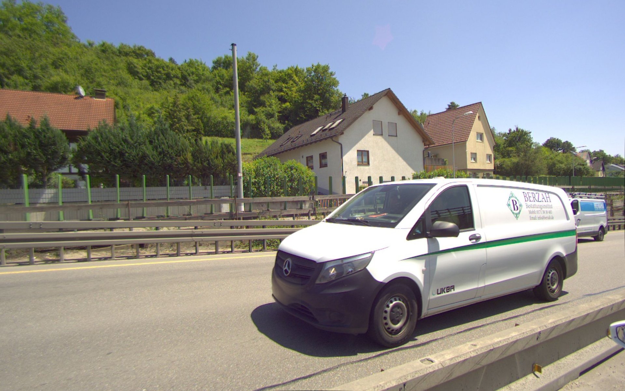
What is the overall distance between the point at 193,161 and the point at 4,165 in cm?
757

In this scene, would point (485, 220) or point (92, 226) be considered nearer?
point (485, 220)

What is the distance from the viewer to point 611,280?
6438 mm

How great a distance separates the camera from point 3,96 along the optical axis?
82.5 ft

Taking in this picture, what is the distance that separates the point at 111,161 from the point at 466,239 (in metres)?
16.1

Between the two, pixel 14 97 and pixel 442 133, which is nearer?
pixel 14 97

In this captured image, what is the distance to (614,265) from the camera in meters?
7.97

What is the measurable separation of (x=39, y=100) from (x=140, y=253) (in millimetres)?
26526

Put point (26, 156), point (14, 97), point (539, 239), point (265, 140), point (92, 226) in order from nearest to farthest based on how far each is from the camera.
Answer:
point (539, 239) → point (92, 226) → point (26, 156) → point (14, 97) → point (265, 140)

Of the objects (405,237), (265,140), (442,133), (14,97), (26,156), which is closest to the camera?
(405,237)

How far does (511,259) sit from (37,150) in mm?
17900

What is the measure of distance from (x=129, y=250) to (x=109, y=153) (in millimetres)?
8727

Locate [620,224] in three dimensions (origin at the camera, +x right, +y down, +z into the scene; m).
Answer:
(23.07, 1.89, 24.22)

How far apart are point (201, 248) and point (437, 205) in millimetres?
6815

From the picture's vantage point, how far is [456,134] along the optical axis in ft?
138

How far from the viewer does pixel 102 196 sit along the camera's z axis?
15743 millimetres

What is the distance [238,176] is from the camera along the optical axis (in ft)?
60.8

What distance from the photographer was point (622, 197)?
27273 millimetres

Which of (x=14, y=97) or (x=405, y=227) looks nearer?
(x=405, y=227)

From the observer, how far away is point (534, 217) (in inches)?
196

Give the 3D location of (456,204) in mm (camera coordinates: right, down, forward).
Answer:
(2629, 116, 5967)

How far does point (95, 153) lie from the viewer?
14.9m

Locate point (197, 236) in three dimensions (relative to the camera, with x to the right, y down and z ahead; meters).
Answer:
(-3.19, 1.01, 8.67)
